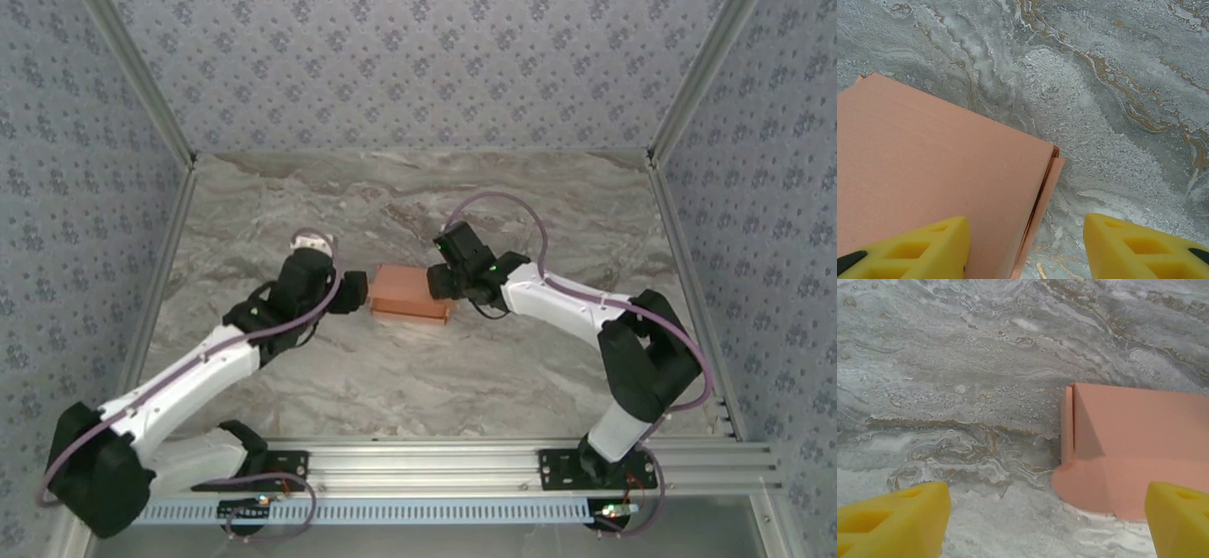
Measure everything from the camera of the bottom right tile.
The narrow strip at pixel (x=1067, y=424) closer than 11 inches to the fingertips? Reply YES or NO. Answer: YES.
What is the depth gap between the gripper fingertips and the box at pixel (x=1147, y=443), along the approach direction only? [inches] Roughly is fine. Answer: Around 3 inches to go.
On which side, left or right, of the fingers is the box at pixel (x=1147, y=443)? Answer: Right.
